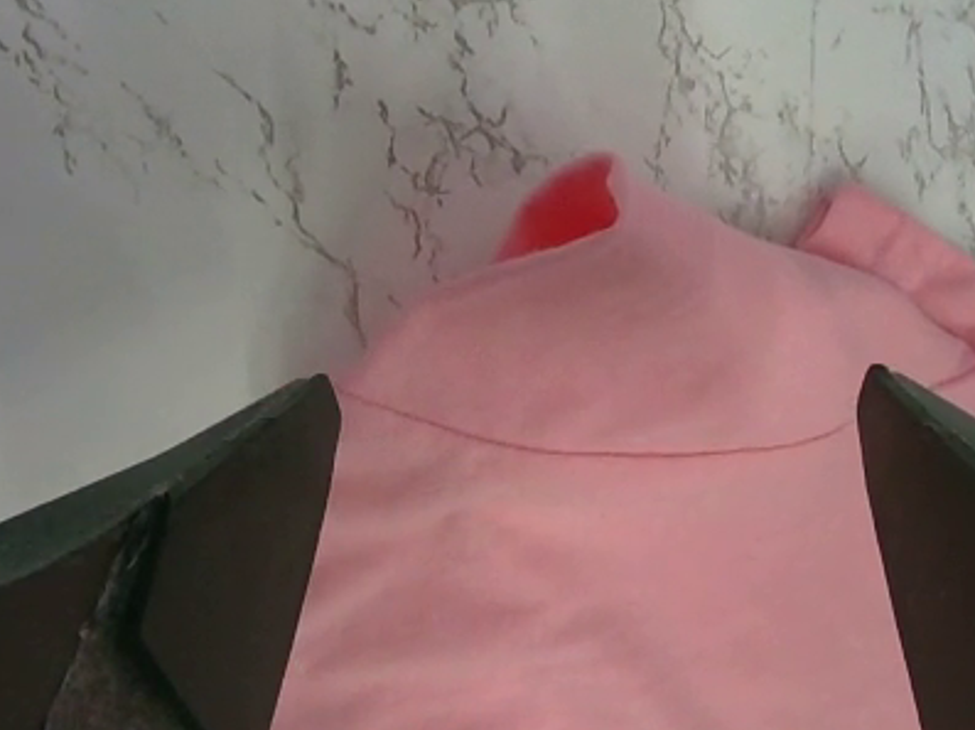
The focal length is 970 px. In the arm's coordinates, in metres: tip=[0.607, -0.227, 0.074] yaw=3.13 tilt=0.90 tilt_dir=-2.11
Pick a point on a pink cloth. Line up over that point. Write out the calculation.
Pink cloth: at (598, 627)
Where the gripper would land: (488, 346)
Offset right in the picture ≈ 0.037 m
Offset up in the picture ≈ -0.077 m
Picture right, in the arm's axes = (cos(yaw), sin(yaw)) = (cos(3.13), sin(3.13)) = (-1.000, 0.012)
Picture up, in the arm's axes = (-sin(yaw), cos(yaw)) = (-0.012, -1.000)
Move = offset right * picture right + offset up * picture up = 0.037 * (-1.000, 0.012) + (-0.077) * (-0.012, -1.000) = (-0.036, 0.077) m
New position = tip + move = (0.607, -0.227) + (-0.036, 0.077) = (0.571, -0.150) m
Length of the move = sqrt((-0.036)^2 + 0.077^2) = 0.085 m
Already lined up (within 0.02 m)? 0.085 >= 0.02, so no
